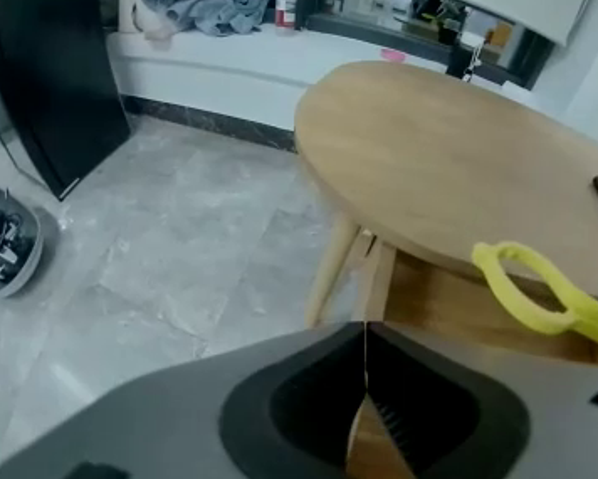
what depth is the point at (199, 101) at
Roughly 88.9 cm

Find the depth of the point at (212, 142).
Roughly 96.1 cm

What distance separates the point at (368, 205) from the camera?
Roughly 19.0 cm

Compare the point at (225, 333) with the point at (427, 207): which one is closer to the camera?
The point at (427, 207)

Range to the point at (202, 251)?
Roughly 69.3 cm

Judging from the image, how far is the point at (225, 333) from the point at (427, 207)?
Roughly 53.0 cm

